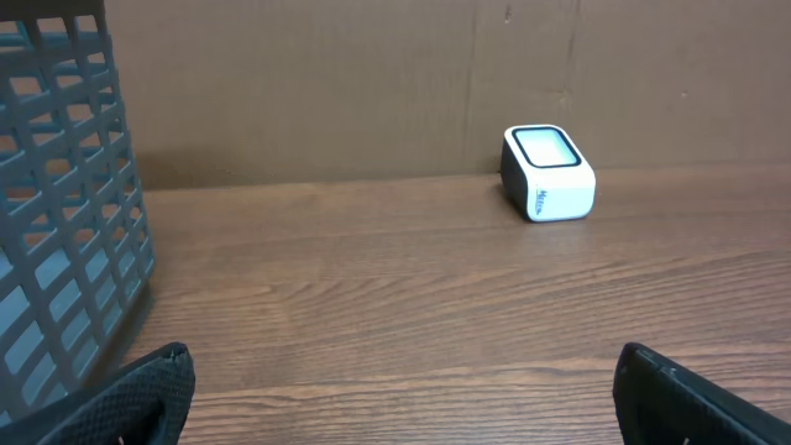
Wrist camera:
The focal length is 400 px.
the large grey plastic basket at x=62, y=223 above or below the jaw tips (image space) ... Above
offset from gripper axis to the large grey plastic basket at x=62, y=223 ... Left by 7.6in; down by 1.1in
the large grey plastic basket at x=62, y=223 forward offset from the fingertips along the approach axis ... 5.3in
